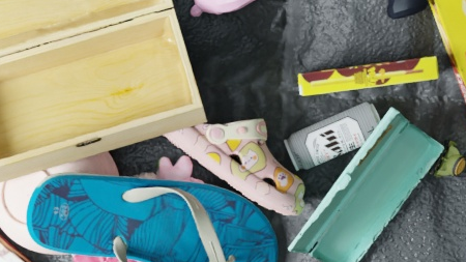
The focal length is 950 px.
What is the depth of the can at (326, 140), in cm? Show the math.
Edges: (289, 156), (379, 117)
Real size across the line of sight ≈ 11.0 cm
Size in pixels = √((379 - 289)² + (156 - 117)²) = 98 px
Depth = focal length × real size / size in pixels = 950 × 11.0 / 98 = 106.6 cm
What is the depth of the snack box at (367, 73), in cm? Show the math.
Edges: (297, 85), (438, 67)
Real size across the line of sight ≈ 15.6 cm
Size in pixels = √((438 - 297)² + (85 - 67)²) = 142 px
Depth = focal length × real size / size in pixels = 950 × 15.6 / 142 = 104.4 cm
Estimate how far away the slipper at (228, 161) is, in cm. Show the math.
Edges: (179, 129), (298, 215)
Real size across the line of sight ≈ 16.1 cm
Size in pixels = √((298 - 179)² + (215 - 129)²) = 147 px
Depth = focal length × real size / size in pixels = 950 × 16.1 / 147 = 104.0 cm
